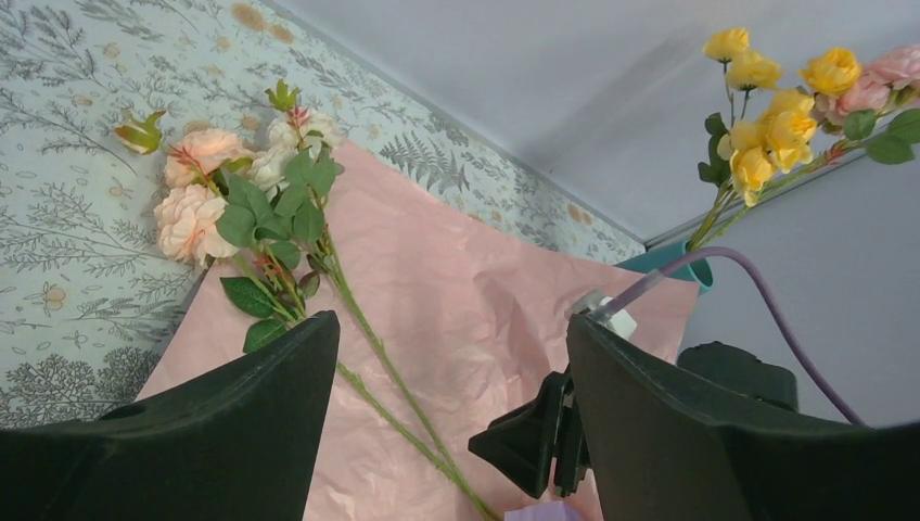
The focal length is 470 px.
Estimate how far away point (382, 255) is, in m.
0.532
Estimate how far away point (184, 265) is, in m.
0.390
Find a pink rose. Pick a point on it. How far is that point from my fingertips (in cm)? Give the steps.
Where the fingertips would meet: pixel (455, 324), depth: about 14.9 cm
Pink rose: pixel (190, 211), depth: about 36.0 cm
Forward = object depth - fingertip depth = 36.0 - 14.9 = 21.1 cm
Right of the fingertips: about -20.9 cm
Down from the fingertips: about -6.1 cm
Total distance = sqrt(forward^2 + right^2 + down^2) = sqrt(21.1^2 + (-20.9)^2 + (-6.1)^2) = 30.3 cm
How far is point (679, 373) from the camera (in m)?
0.097
